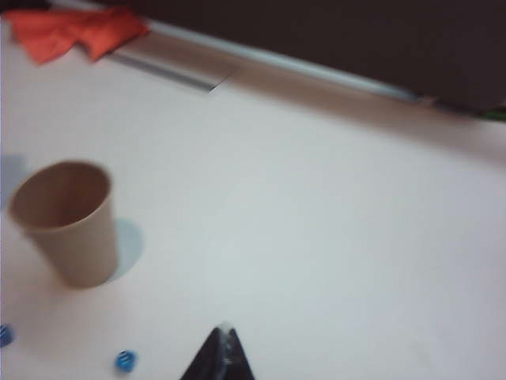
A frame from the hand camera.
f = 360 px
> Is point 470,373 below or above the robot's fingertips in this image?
below
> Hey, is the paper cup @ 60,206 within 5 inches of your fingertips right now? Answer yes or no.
no
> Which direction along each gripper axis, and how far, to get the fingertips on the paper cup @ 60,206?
6.7 inches left, 3.9 inches down, 7.9 inches forward
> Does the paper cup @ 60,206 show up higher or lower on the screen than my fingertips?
higher
